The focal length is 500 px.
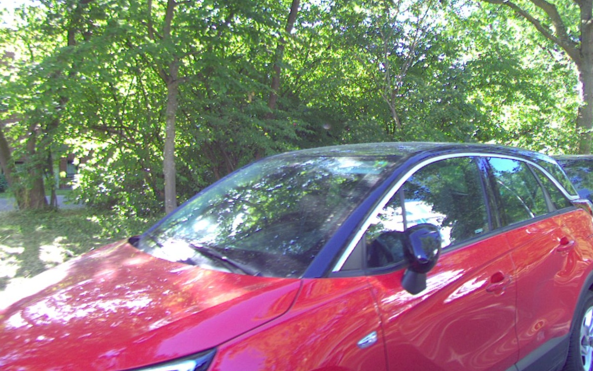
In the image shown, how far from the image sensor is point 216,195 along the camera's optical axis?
111 inches

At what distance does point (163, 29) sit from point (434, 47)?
683 cm

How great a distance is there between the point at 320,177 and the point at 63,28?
8017mm

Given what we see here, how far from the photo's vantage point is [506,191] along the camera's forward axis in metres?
2.99

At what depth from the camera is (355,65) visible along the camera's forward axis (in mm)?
12748

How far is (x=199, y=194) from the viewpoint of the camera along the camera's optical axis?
3025 millimetres

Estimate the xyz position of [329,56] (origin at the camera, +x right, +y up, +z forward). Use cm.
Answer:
(83, 313, 1246)

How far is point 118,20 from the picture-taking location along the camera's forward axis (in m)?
4.35

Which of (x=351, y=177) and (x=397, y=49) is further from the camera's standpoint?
(x=397, y=49)

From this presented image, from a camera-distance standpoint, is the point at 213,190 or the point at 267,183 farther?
the point at 213,190

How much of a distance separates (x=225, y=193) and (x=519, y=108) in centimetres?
1222

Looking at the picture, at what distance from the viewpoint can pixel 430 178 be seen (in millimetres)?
2482

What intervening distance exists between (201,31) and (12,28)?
7.17 metres

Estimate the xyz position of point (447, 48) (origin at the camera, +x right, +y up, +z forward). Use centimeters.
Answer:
(321, 283, 1069)

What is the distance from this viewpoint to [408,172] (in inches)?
91.3

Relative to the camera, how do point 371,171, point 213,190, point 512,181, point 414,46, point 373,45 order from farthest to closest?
point 414,46
point 373,45
point 512,181
point 213,190
point 371,171

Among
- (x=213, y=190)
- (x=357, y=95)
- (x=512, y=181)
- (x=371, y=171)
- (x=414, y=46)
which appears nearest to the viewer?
(x=371, y=171)

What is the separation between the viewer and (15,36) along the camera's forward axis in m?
10.6

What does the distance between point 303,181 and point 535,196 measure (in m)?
1.65

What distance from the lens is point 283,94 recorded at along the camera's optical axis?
1080cm

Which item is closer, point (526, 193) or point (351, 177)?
point (351, 177)

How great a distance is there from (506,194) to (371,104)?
8.36 m

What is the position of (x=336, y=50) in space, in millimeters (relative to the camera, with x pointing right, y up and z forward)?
(876, 2883, 10968)
